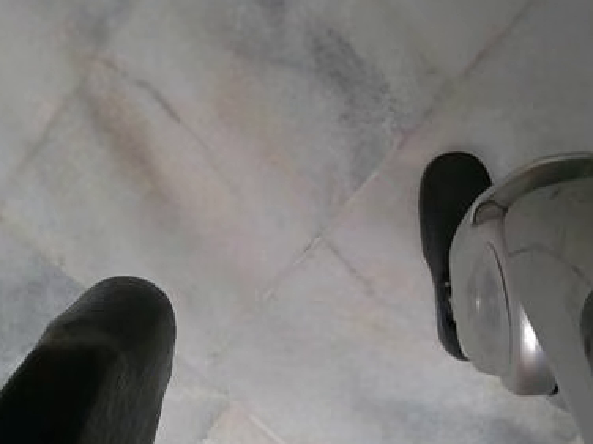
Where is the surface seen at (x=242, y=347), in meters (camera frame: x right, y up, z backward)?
(-0.052, -0.122, -0.618)

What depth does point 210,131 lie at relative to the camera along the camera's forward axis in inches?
23.76

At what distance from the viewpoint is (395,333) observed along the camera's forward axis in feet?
1.951

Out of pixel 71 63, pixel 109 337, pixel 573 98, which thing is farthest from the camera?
pixel 71 63

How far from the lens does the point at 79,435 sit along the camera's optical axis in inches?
2.56

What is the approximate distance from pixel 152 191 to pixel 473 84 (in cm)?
30.8

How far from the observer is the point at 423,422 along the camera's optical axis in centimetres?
59.8

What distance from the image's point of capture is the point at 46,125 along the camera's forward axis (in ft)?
2.048

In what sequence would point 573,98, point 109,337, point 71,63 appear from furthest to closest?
point 71,63
point 573,98
point 109,337

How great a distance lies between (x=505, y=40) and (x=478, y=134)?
0.271ft

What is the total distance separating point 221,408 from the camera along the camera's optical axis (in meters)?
0.627

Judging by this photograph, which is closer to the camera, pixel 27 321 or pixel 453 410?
pixel 453 410

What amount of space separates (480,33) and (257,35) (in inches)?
7.66

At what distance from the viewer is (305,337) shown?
0.608 metres

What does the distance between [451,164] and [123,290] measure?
1.636 feet

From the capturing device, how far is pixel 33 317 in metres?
0.645

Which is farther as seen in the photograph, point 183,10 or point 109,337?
point 183,10

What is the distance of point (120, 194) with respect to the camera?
0.621 metres

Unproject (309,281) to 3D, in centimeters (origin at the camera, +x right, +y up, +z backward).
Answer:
(1.3, -5.6, -60.2)

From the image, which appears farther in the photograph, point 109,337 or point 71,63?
point 71,63

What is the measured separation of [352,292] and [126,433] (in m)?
0.527

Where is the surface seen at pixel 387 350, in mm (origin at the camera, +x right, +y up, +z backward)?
(86, -122, -597)
